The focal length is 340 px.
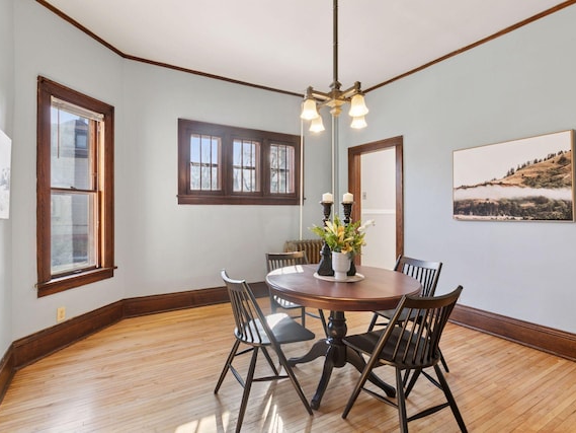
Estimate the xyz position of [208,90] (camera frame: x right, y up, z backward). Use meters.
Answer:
(-1.03, 1.62, -4.33)

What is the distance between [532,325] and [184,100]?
14.4 feet

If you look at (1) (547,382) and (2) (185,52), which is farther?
(2) (185,52)

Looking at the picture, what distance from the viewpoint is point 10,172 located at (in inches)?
98.4

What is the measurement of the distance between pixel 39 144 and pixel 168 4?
161 cm

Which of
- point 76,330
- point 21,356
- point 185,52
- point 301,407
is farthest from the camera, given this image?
point 185,52

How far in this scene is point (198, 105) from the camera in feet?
14.0

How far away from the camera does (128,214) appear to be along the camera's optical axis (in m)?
3.82

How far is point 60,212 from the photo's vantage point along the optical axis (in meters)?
3.12

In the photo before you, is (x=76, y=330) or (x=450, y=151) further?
(x=450, y=151)

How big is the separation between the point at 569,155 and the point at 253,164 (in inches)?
134

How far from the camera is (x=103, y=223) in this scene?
11.6ft

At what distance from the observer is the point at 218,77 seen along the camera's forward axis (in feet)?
14.3

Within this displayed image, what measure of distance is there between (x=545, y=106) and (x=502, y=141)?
426 millimetres

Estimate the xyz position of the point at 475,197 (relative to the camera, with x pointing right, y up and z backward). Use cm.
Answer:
(195, 20, -358)

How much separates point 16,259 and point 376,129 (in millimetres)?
4305

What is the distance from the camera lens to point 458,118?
12.3 feet

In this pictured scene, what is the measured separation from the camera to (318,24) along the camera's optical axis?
3169 mm

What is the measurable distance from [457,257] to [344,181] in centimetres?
206

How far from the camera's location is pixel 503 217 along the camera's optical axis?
336 cm

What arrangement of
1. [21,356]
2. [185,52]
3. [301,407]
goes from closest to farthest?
[301,407] < [21,356] < [185,52]

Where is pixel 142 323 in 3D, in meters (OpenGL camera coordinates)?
(-1.60, -1.17, -3.65)

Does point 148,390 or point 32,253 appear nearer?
point 148,390
